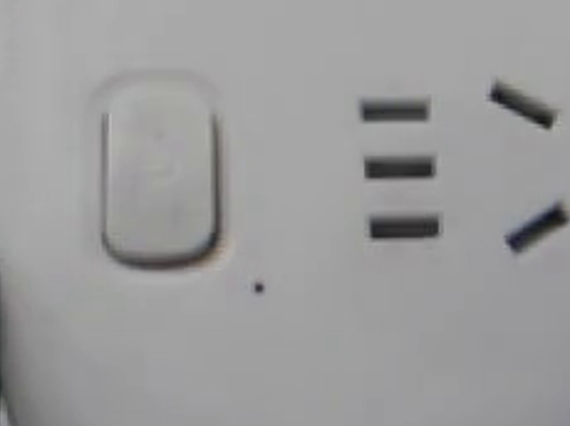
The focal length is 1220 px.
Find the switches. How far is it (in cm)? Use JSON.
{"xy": [162, 172], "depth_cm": 12.4}
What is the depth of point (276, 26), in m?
0.13
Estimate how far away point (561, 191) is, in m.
0.13
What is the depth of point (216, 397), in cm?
11.5
